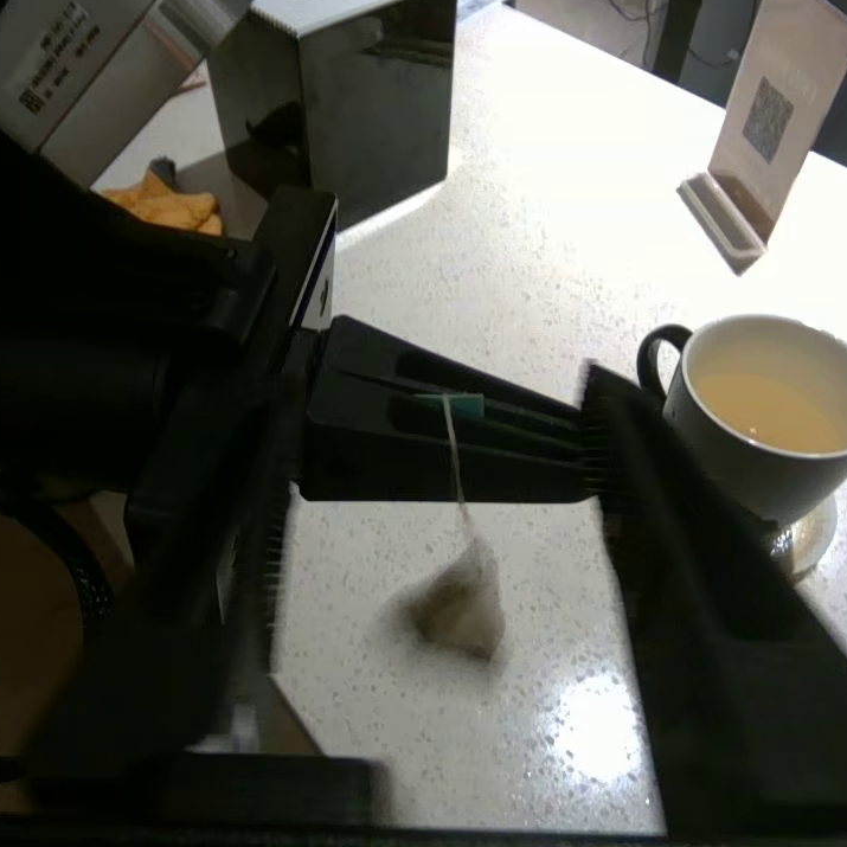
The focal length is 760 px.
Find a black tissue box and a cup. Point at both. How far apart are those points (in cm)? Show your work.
Black tissue box: at (329, 63), depth: about 49.9 cm
Cup: at (777, 404), depth: about 38.1 cm
Gap in the image plane: about 32.7 cm
Depth gap = 49.9 - 38.1 = 11.8 cm
Straight-line distance = sqrt(gap in the image plane^2 + depth gap^2) = sqrt(32.7^2 + 11.8^2) = 34.8 cm
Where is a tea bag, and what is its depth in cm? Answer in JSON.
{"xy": [456, 605], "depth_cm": 38.1}
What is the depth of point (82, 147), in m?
0.15
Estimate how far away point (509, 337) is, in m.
0.50
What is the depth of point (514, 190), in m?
0.61
